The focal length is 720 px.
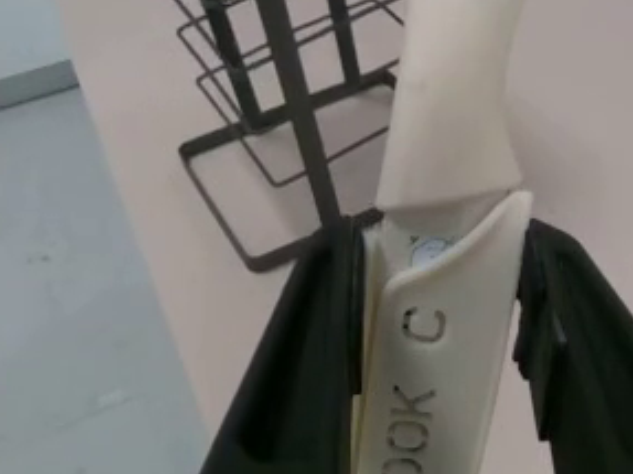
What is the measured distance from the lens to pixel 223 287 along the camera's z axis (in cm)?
37.3

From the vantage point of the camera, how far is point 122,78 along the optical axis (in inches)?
20.45

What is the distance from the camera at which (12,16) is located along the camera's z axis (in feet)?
5.745

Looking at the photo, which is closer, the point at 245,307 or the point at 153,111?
the point at 245,307

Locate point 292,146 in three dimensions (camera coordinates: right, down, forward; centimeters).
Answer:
(-1.4, -5.4, 43.7)

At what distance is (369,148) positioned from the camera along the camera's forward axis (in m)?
0.422

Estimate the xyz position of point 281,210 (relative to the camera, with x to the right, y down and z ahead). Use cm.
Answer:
(-1.8, -1.4, 40.0)

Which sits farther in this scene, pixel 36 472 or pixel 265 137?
pixel 36 472

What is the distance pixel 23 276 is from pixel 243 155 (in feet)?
4.068

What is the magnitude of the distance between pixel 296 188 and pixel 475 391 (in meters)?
0.303

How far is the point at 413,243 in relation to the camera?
0.350 ft

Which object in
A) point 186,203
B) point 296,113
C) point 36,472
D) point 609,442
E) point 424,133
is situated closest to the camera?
point 609,442

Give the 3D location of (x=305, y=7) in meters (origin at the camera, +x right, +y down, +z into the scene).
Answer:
(-0.007, -0.171, 0.543)

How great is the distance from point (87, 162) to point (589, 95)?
4.868 ft

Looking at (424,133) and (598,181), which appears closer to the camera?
(424,133)

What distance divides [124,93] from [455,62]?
1.449 feet

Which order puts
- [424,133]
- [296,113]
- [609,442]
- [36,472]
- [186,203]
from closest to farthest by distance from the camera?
[609,442]
[424,133]
[296,113]
[186,203]
[36,472]

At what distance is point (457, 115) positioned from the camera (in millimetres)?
99

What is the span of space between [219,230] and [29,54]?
5.298 feet

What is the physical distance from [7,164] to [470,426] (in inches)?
73.33

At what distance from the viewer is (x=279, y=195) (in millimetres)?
408

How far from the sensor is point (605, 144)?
396mm

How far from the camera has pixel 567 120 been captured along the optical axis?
1.356ft
